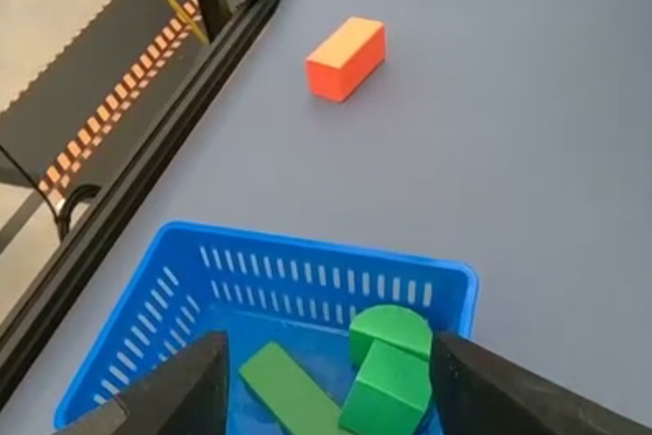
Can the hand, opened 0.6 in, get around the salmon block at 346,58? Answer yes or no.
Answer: No.
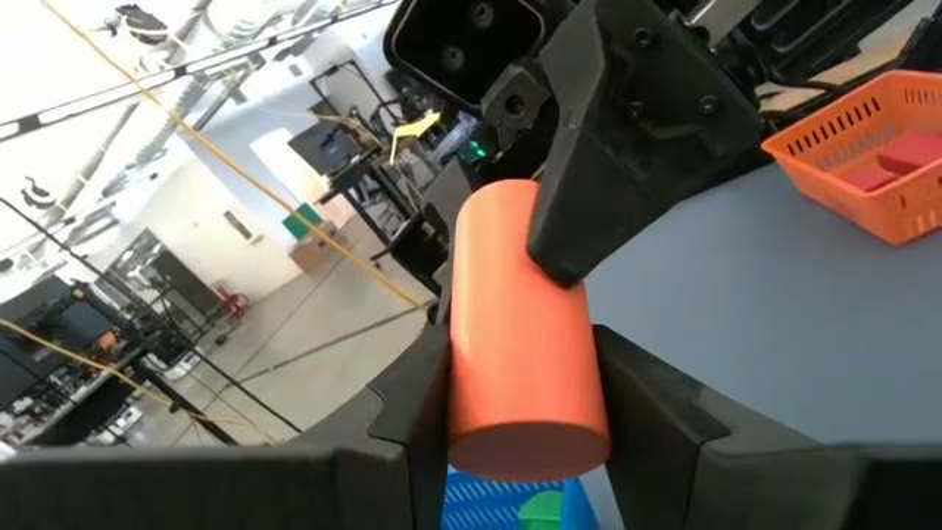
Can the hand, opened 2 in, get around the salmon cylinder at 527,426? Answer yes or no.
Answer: Yes.
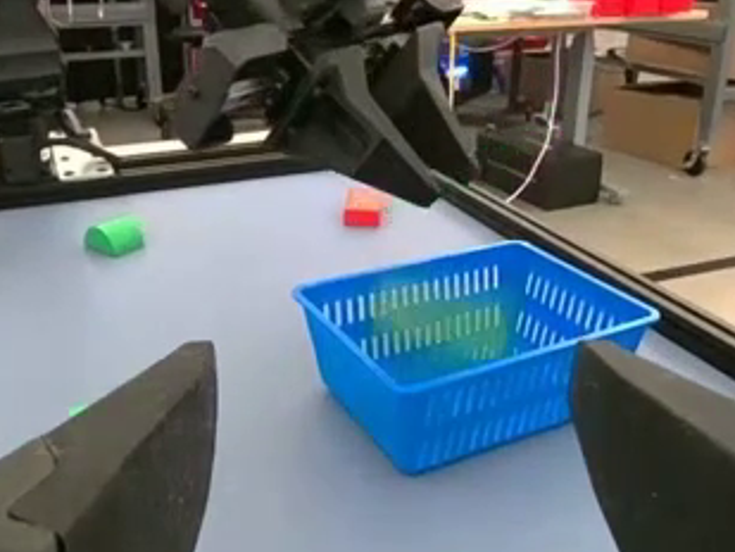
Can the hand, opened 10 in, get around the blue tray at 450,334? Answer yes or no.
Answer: Yes.
